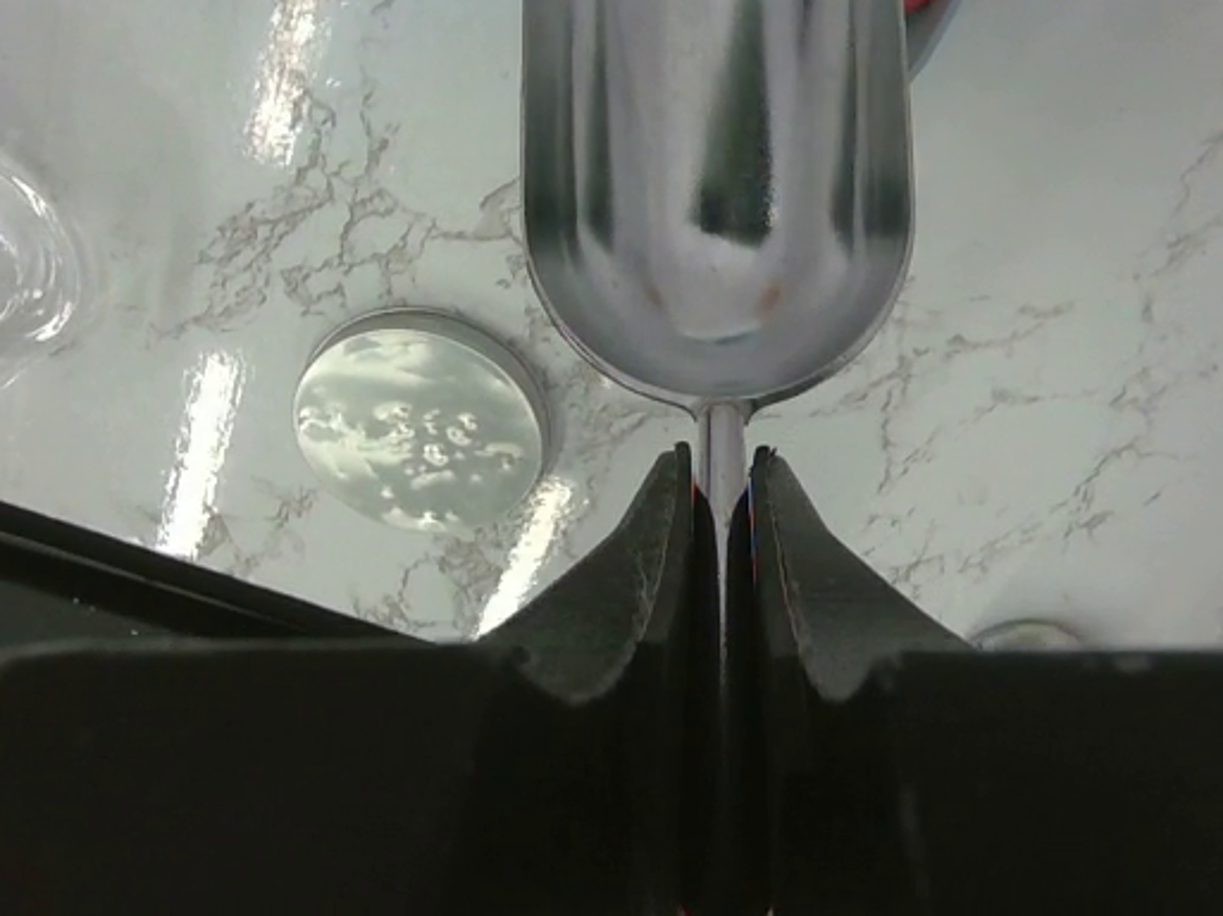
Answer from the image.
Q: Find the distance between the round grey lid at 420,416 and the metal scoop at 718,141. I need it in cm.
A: 22.2
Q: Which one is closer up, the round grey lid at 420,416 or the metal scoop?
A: metal scoop
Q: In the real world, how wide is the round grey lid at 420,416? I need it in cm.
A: 8.3
